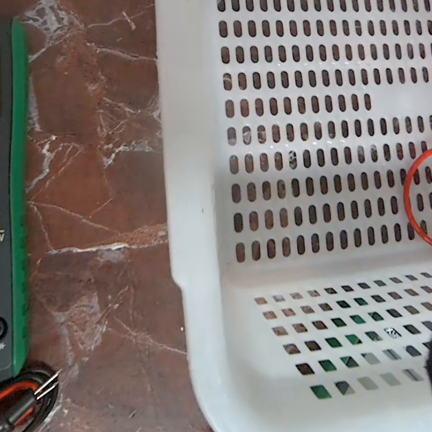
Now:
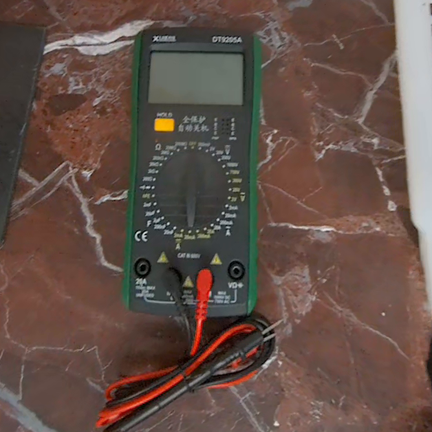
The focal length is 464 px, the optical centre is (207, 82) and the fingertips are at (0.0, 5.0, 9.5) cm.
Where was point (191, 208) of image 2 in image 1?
out of view
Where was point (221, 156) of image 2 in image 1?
out of view
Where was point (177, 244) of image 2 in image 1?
out of view
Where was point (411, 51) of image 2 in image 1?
[172, 37]
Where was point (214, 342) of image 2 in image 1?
out of view
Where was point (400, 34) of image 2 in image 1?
[160, 18]
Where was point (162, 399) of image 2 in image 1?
out of view
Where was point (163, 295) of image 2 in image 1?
out of view
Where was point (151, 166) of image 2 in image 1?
out of view
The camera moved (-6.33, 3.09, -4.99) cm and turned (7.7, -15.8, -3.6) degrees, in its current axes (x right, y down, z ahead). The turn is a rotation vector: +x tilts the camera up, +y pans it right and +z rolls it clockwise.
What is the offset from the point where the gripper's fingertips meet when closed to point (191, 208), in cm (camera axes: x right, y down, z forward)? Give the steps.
Same point in image 1: out of view, so can't triangulate
Estimated depth ≈ 27.9 cm
Right of the camera ≈ -0.9 cm
Down from the camera ≈ 7.1 cm
From the fingertips = (right, down, depth) − fingertips = (-0.9, 7.1, 27.9) − (0.0, 5.0, 9.5) = (-0.9, 2.1, 18.4) cm
Between the fingers? no
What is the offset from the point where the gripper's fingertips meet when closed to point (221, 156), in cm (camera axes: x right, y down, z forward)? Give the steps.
Same point in image 1: out of view, so can't triangulate
Estimated depth ≈ 29.1 cm
Right of the camera ≈ 0.9 cm
Down from the camera ≈ 4.4 cm
From the fingertips = (right, down, depth) − fingertips = (0.9, 4.4, 29.1) − (0.0, 5.0, 9.5) = (0.9, -0.6, 19.6) cm
Between the fingers? no
